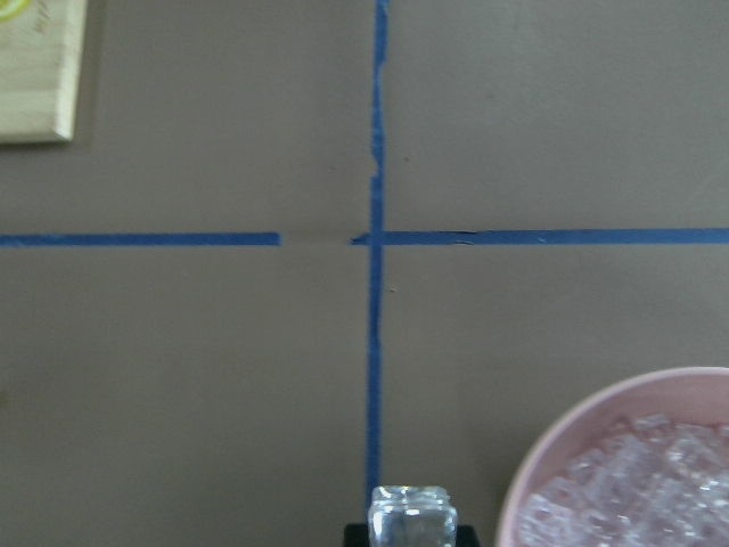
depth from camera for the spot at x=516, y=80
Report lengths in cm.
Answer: Approx. 37.5 cm.
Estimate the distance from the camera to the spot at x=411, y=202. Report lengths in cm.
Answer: Approx. 37.8 cm.
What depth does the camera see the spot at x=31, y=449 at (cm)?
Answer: Approx. 40.8 cm.
